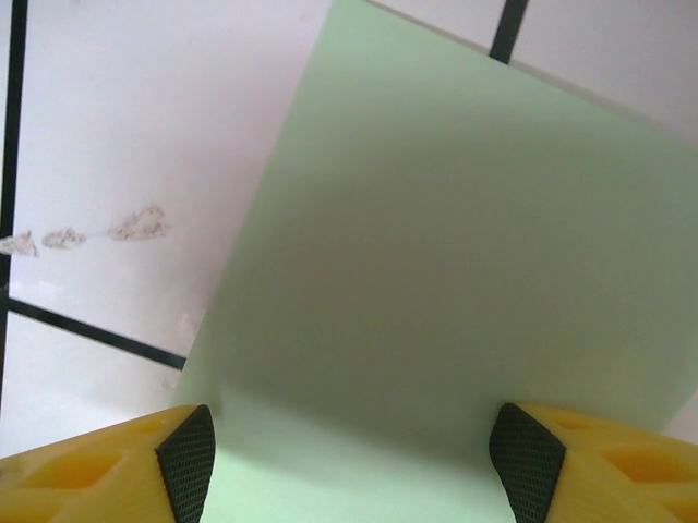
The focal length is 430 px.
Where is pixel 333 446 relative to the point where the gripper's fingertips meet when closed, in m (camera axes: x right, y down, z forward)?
(-0.006, 0.007, 0.007)

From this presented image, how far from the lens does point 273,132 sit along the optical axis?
0.287ft

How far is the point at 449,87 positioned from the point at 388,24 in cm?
1.6

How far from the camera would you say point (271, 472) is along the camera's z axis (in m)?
0.104

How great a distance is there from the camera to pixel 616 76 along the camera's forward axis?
0.075 metres

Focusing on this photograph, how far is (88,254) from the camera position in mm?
101

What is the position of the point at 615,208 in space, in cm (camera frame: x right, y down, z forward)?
(5.0, -1.1, 7.9)

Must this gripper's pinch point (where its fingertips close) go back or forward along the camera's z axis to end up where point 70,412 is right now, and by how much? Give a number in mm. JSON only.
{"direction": "forward", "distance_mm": 18}

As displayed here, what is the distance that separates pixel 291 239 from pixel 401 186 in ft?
0.083

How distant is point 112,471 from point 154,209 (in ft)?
0.178

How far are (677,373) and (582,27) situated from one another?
2.66 inches

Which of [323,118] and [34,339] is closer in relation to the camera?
[323,118]

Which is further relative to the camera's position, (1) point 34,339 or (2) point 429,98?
(1) point 34,339

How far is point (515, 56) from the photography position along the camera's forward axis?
0.253 ft

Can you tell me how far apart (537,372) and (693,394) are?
0.029 m

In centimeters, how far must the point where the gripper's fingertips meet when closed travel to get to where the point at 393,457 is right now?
1.3

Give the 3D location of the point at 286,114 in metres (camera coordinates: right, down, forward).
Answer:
(-0.013, -0.030, 0.086)

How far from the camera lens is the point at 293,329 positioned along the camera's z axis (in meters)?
0.096

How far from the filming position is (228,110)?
8.8 centimetres

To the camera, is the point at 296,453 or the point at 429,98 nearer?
the point at 429,98

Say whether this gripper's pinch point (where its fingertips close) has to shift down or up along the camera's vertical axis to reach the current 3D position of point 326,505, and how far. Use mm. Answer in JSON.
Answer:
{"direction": "down", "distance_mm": 23}

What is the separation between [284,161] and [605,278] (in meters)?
0.067

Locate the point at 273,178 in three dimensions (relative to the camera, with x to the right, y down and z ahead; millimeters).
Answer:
(-16, -18, 89)

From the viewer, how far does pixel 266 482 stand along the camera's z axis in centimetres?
10.5

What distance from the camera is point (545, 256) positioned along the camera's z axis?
8.3 centimetres
